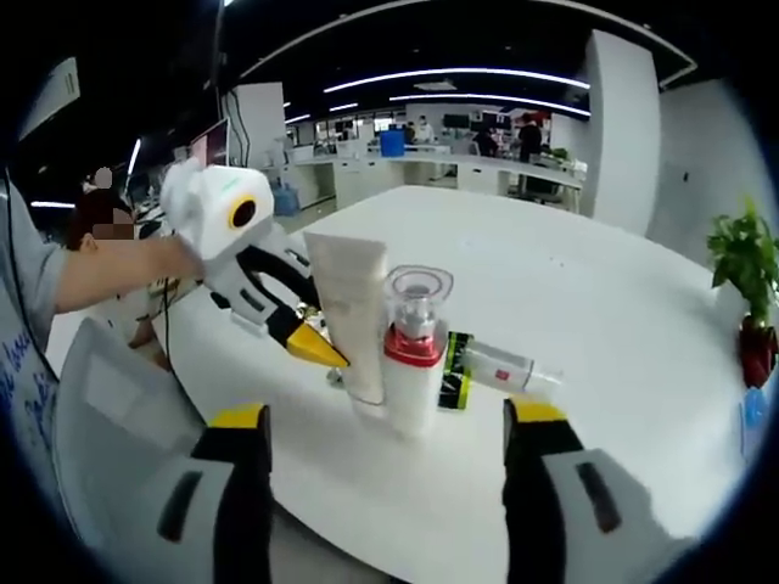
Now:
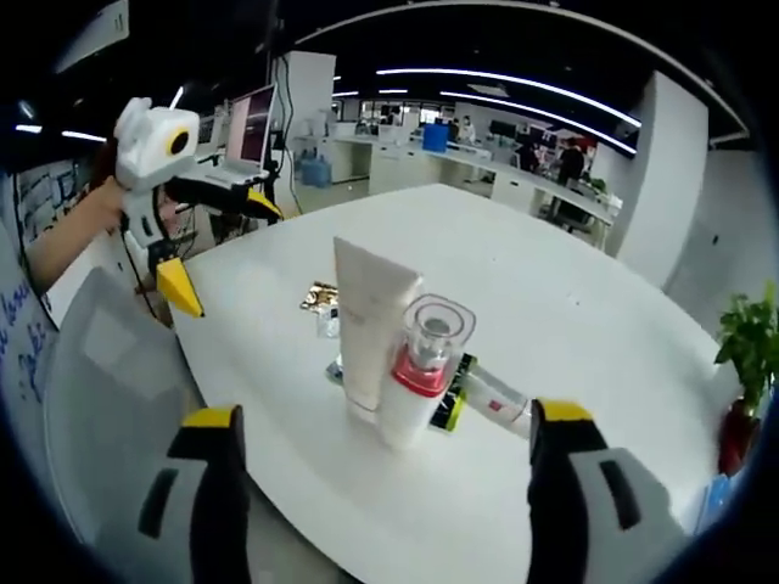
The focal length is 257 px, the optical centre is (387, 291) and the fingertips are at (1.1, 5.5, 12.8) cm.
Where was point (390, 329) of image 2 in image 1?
[374, 309]
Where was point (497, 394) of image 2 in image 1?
[501, 364]
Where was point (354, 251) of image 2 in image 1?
[323, 238]
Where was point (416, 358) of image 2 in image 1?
[404, 327]
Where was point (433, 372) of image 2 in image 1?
[425, 340]
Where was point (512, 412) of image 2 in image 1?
[520, 378]
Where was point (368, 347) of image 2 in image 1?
[358, 335]
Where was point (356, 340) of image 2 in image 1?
[345, 331]
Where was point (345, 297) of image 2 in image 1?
[326, 290]
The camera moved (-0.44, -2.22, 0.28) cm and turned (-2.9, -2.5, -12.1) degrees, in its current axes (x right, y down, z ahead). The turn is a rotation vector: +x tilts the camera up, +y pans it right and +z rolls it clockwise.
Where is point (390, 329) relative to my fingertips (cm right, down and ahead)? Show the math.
Match in image 1: (374, 309)
Lens distortion: small
With the camera's turn undone = (374, 309) rotated by (2.9, 2.5, 12.1) degrees = (383, 294)
Parallax in y = 294 - 329 = -35 px
Pixels from centre = 294 - 291 = 3 px
Depth = (focal length * move down - pixels from centre * move ahead) / parallax = (257 * (-2.22) - 3 * 0.28) / (-35) = (-570.54 - 0.84) / (-35) = -571.38 / (-35) = 16.3 cm
Right of the camera = (x - centre x) * depth / focal length = (390 - 387) * 16.3 / 257 = 0.2 cm
Down from the camera = (y - centre y) * depth / focal length = (329 - 291) * 16.3 / 257 = 2.4 cm
From the fingertips = (right, down, depth) - fingertips = (0.2, 2.4, 16.3) - (1.1, 5.5, 12.8) = (-0.9, -3.1, 3.5) cm
Between the fingers? no
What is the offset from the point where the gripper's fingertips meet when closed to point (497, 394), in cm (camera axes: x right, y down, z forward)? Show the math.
Match in image 1: (501, 364)
Lens distortion: too large to triangulate
Estimated depth ~ 24.9 cm
Right of the camera ~ 12.2 cm
Down from the camera ~ 11.5 cm
From the fingertips = (right, down, depth) - fingertips = (12.2, 11.5, 24.9) - (1.1, 5.5, 12.8) = (11.1, 6.0, 12.1) cm
Between the fingers? no
